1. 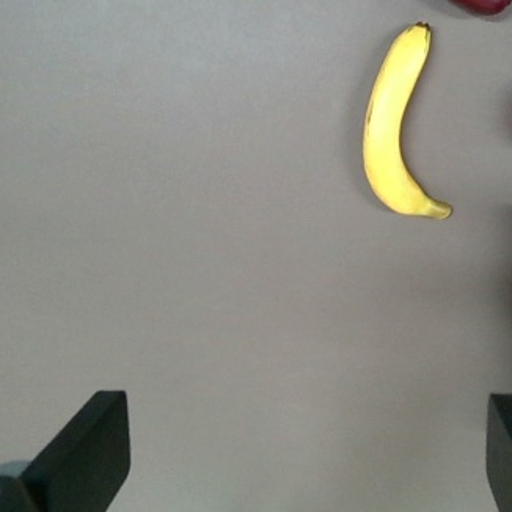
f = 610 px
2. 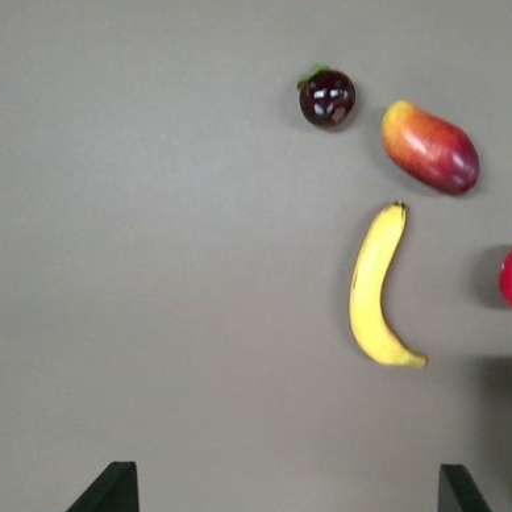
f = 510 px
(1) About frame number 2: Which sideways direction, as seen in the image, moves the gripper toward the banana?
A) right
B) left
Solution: A) right
